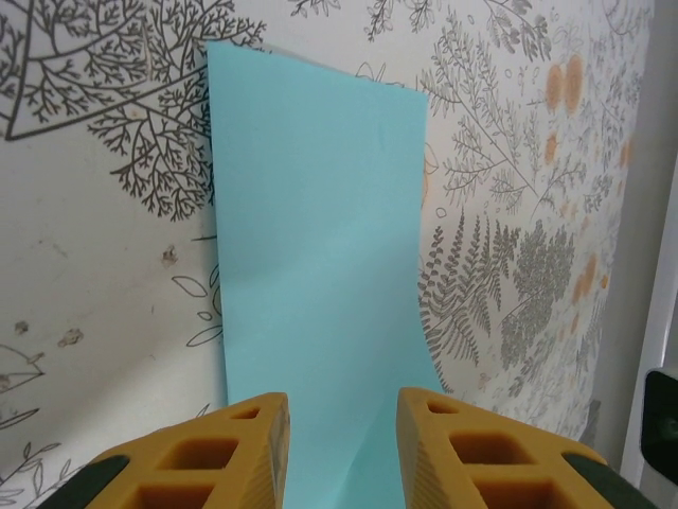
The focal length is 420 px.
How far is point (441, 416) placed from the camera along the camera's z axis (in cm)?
7.6

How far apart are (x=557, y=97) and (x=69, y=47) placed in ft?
0.94

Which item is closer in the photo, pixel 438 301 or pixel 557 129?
pixel 438 301

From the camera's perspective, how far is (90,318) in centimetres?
8.8

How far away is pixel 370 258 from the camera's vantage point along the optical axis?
15.4 centimetres

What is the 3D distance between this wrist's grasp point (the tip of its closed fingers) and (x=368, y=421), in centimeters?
8.6

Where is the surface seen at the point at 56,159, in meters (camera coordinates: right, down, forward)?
(-0.053, -0.018, 0.079)

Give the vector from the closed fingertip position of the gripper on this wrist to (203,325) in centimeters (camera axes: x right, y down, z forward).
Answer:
(-3.6, -1.7, 1.5)

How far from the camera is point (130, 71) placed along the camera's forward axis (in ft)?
0.28

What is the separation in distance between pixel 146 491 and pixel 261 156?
3.17 inches

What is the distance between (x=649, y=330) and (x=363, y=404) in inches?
24.16

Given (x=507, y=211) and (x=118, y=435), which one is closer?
(x=118, y=435)

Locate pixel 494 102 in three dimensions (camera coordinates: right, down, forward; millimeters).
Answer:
(80, -76, 208)

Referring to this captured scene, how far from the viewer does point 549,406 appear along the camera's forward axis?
39.7 centimetres

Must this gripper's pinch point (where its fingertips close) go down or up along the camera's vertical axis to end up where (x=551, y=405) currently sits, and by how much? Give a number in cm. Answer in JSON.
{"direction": "down", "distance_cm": 11.2}

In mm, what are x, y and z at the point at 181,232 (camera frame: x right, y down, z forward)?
(-37, -5, 100)

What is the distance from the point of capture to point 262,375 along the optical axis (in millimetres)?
125

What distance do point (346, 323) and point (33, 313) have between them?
0.10 metres

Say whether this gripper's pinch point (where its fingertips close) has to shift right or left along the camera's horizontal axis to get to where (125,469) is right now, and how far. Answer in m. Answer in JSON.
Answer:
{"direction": "left", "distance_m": 0.033}

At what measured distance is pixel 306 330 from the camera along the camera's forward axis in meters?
0.14

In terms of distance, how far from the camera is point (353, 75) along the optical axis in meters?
0.13

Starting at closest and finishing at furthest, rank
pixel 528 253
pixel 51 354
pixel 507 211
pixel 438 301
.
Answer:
1. pixel 51 354
2. pixel 438 301
3. pixel 507 211
4. pixel 528 253

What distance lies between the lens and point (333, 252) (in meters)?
0.14

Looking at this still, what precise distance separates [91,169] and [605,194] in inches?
18.54

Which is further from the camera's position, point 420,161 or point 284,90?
point 420,161

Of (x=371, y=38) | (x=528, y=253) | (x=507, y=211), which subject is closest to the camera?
(x=371, y=38)

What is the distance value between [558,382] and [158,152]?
0.44m
